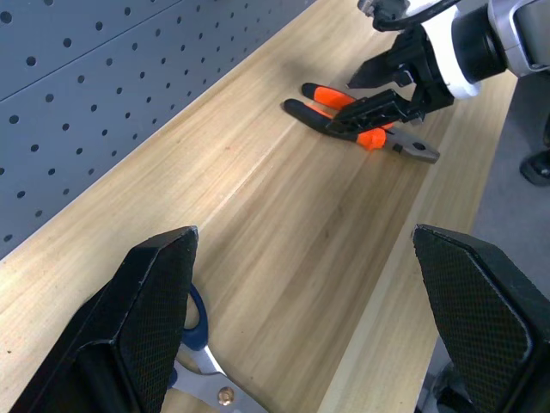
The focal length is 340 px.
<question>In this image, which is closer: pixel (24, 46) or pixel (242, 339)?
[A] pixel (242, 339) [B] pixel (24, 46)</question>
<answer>B</answer>
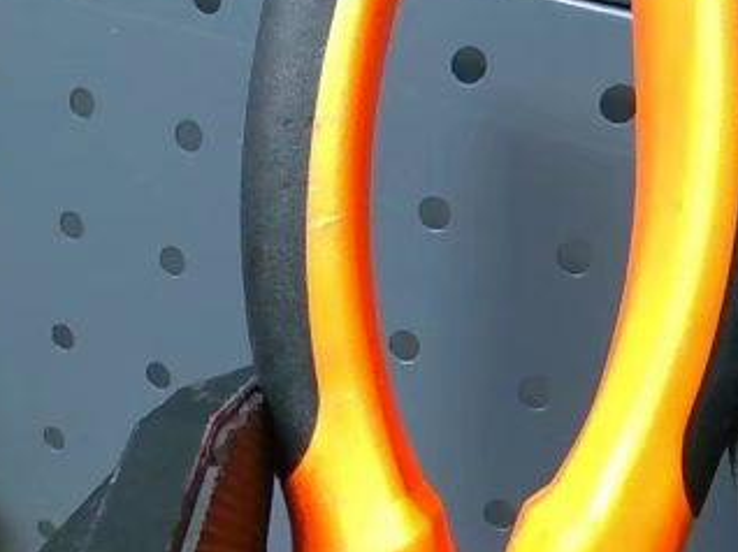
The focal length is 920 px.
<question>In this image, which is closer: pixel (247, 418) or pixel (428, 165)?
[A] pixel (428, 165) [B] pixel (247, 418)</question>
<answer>B</answer>
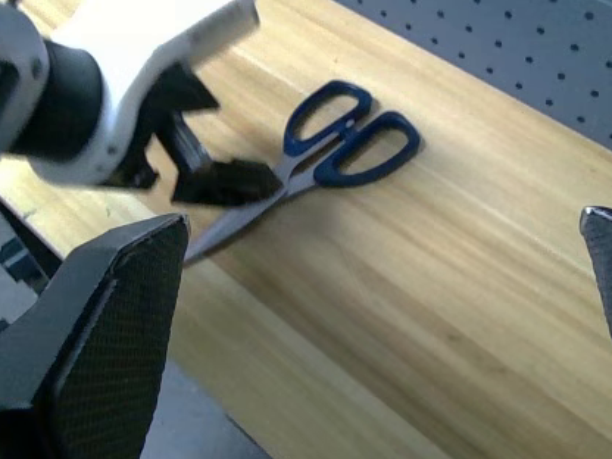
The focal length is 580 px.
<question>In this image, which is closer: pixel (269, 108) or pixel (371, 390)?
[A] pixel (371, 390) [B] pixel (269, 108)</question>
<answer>A</answer>
